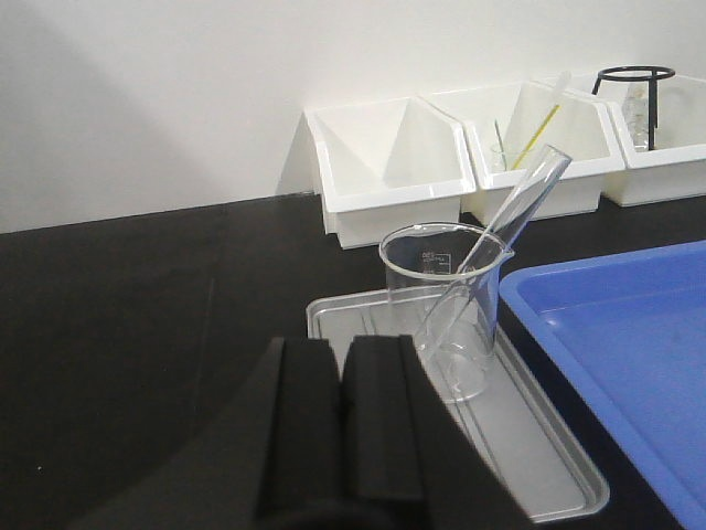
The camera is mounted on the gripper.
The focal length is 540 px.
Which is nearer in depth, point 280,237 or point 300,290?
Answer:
Point 300,290
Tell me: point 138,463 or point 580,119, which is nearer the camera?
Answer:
Point 138,463
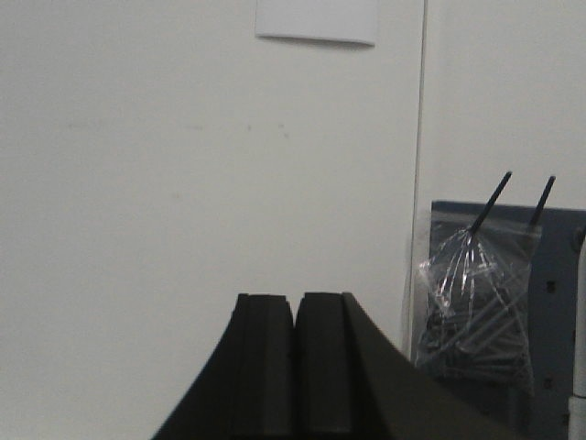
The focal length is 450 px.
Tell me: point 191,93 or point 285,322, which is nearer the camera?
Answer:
Point 285,322
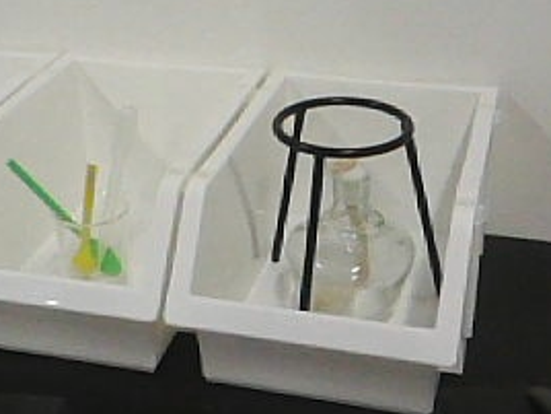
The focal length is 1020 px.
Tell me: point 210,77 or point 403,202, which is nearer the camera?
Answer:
Point 403,202
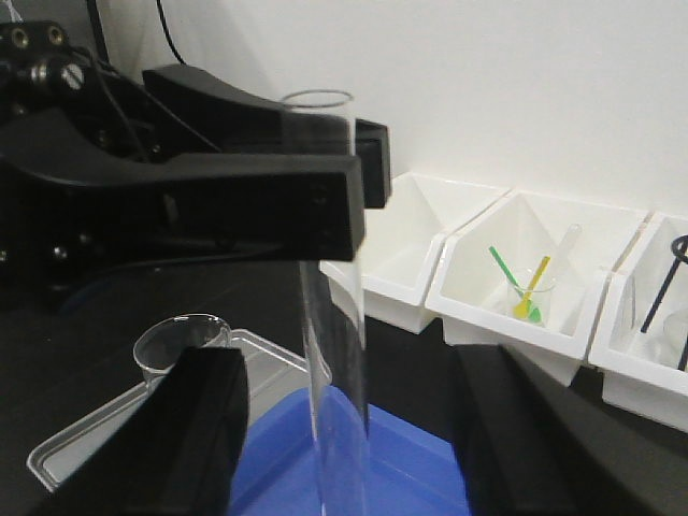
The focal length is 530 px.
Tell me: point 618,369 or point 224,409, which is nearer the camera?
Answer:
Point 224,409
